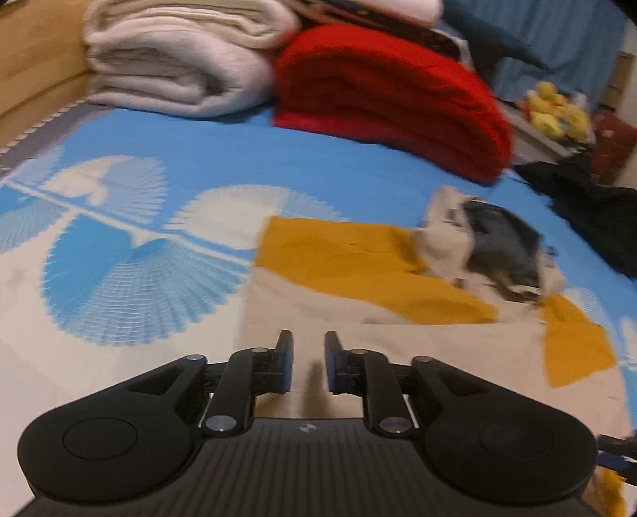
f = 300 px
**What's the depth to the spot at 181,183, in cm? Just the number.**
40.6

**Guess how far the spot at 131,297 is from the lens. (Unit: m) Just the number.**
0.264

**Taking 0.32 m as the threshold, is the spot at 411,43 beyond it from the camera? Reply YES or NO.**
YES

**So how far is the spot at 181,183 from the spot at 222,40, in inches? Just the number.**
14.4

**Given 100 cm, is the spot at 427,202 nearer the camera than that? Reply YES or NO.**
YES

